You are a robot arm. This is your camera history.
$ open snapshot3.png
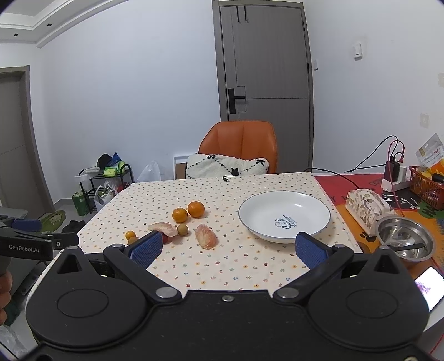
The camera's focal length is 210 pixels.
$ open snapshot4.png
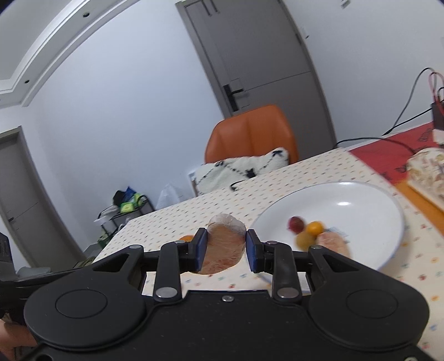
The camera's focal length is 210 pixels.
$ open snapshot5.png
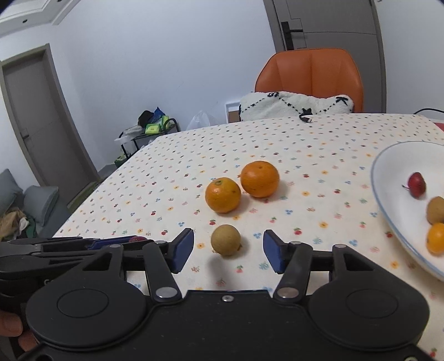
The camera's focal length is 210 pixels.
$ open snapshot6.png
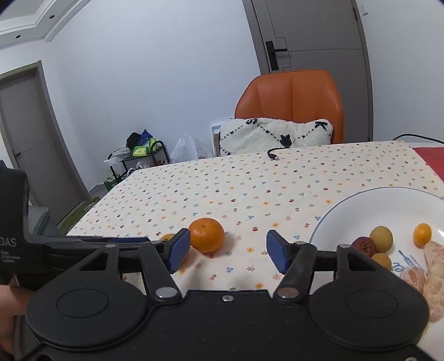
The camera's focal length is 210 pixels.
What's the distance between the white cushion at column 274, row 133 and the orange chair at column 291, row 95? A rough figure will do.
approximately 0.2 m

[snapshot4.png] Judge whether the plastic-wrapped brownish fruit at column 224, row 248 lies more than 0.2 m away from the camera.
no

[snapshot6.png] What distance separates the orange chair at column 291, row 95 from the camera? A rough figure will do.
approximately 0.8 m

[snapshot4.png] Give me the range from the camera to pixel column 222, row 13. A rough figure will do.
approximately 1.3 m

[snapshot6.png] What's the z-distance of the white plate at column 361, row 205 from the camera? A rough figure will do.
approximately 0.2 m

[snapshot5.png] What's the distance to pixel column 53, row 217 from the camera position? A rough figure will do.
approximately 1.1 m

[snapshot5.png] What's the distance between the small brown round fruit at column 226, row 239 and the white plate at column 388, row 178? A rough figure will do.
approximately 0.2 m

